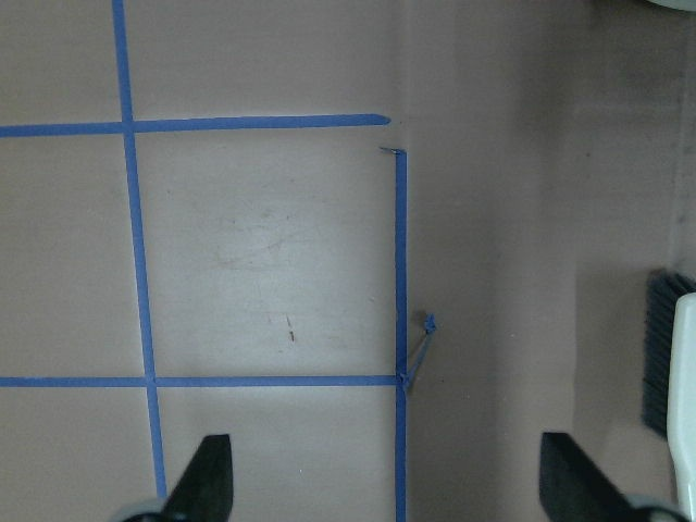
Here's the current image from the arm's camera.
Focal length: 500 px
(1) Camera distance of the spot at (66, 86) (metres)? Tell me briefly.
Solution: In this image, the depth of the spot at (66, 86) is roughly 0.442 m.
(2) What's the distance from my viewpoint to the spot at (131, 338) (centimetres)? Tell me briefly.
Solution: The camera is separated from the spot at (131, 338) by 47.9 cm.
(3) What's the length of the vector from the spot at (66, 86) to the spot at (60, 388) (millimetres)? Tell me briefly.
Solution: The straight-line distance between the spot at (66, 86) and the spot at (60, 388) is 284 mm.
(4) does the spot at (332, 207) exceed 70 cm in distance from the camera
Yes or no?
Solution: no
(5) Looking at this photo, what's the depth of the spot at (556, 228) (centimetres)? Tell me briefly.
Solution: The depth of the spot at (556, 228) is 44.7 cm.
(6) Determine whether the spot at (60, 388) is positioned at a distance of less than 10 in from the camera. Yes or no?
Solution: no
